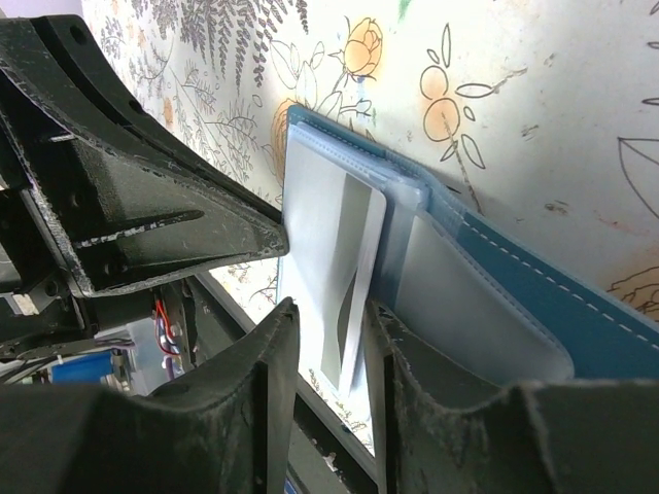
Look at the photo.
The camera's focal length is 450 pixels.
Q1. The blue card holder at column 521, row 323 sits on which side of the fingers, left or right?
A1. right

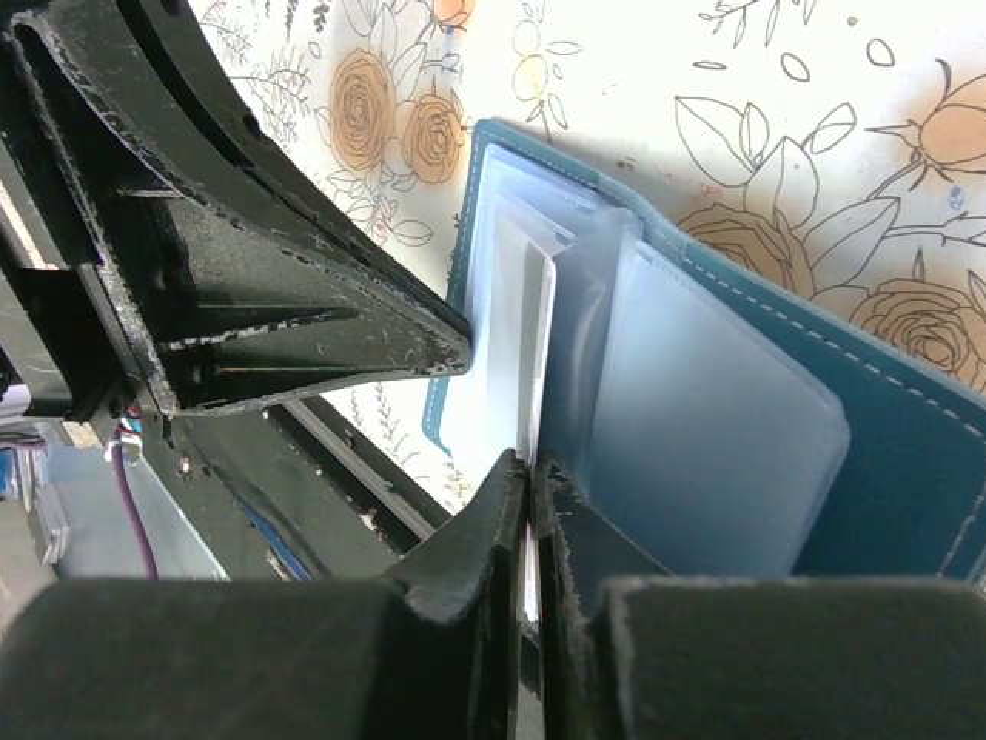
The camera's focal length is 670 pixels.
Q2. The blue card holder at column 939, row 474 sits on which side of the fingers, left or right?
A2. right

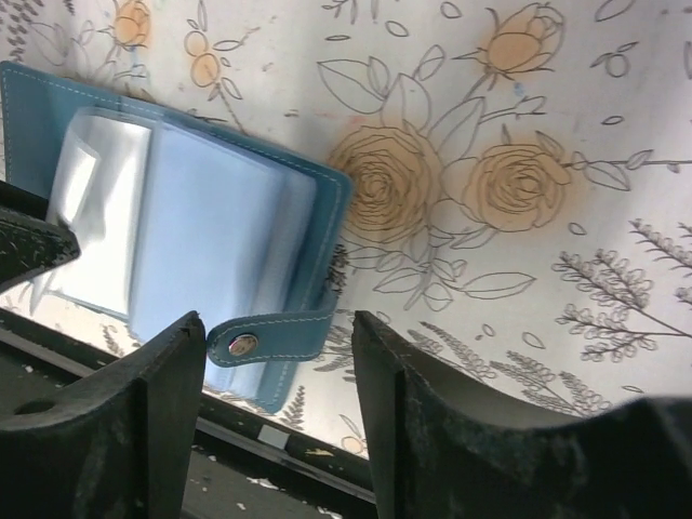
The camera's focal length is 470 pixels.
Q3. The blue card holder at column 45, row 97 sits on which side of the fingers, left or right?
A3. left

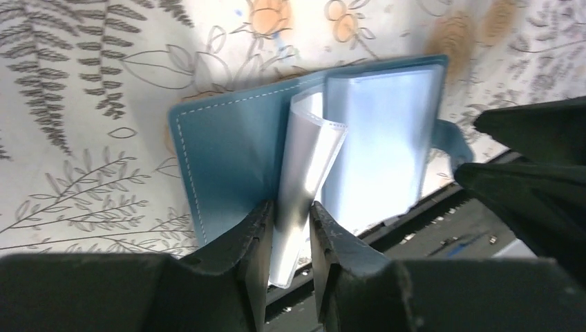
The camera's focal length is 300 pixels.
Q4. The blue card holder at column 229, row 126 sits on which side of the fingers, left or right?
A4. left

